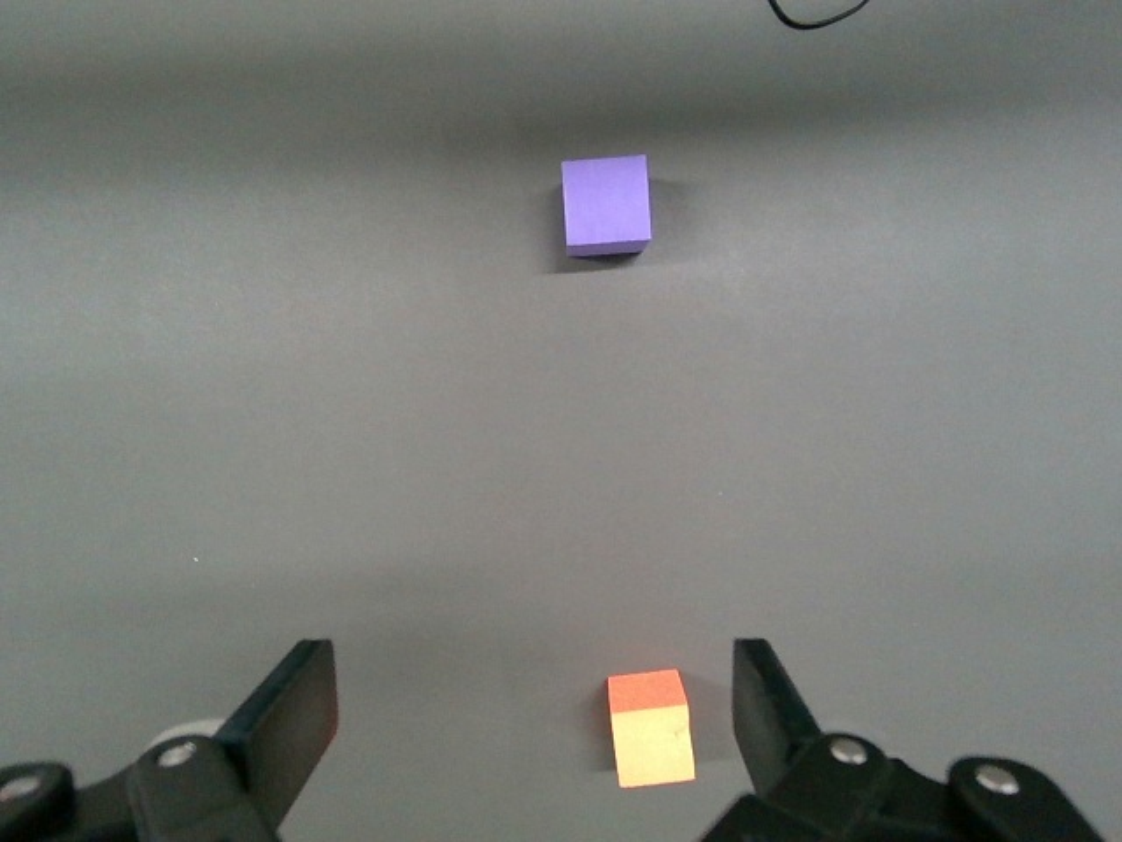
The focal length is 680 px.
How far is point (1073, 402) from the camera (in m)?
0.552
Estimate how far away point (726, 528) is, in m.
0.568
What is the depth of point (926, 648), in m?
0.574
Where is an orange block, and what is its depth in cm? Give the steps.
Location: (649, 727)
Opposite edges: (610, 733), (690, 724)
Apparent span = √((690 − 610)² + (733 − 724)²) = 81 px
Real span ≈ 6.3 cm
Depth = focal length × real span ÷ apparent span = 680 × 6.3 ÷ 81 = 52.9 cm
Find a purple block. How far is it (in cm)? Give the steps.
Location: (607, 204)
Opposite edges: (564, 209), (650, 204)
Apparent span = √((650 − 564)² + (209 − 204)²) = 86 px
Real span ≈ 6.2 cm
Depth = focal length × real span ÷ apparent span = 680 × 6.2 ÷ 86 = 49.0 cm
